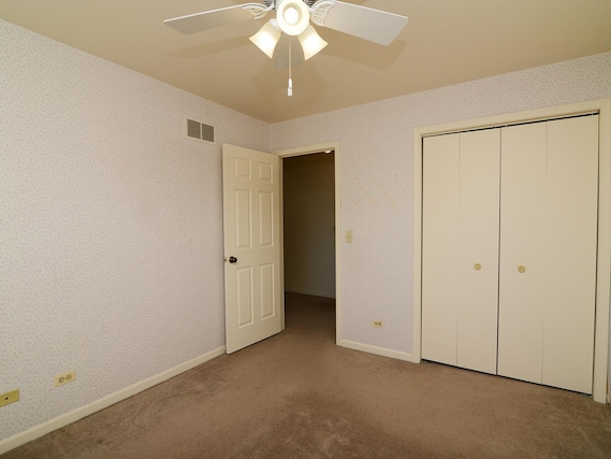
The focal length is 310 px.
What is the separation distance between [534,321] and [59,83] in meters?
3.82

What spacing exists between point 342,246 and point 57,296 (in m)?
2.33

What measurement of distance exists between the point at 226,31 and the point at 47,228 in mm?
1663

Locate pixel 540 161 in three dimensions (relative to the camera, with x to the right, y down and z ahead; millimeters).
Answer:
(1827, -525, 2338)

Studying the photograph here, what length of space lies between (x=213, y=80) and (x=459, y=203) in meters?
2.32

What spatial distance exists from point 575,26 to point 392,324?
2552mm

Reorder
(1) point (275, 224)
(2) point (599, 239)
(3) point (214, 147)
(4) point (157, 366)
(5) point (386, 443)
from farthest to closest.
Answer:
(1) point (275, 224), (3) point (214, 147), (4) point (157, 366), (2) point (599, 239), (5) point (386, 443)

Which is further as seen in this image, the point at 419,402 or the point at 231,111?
the point at 231,111

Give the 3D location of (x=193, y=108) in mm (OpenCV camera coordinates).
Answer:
(-1021, -1116, 2883)

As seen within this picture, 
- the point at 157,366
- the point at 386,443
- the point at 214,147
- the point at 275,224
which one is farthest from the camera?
the point at 275,224

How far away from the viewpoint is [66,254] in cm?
210

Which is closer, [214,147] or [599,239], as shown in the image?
[599,239]

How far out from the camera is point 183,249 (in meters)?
2.81

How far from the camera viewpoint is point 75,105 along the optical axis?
7.02 feet

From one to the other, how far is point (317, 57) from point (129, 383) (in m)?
2.79

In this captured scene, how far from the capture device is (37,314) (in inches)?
77.7

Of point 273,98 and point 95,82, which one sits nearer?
point 95,82

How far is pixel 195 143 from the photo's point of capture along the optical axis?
2.91 metres

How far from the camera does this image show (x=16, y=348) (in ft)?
6.23

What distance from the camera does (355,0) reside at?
1.61m

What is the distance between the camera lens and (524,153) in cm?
239

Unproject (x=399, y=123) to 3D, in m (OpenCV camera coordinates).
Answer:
(0.90, -1.00, 2.89)

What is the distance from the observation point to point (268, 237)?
11.6 feet
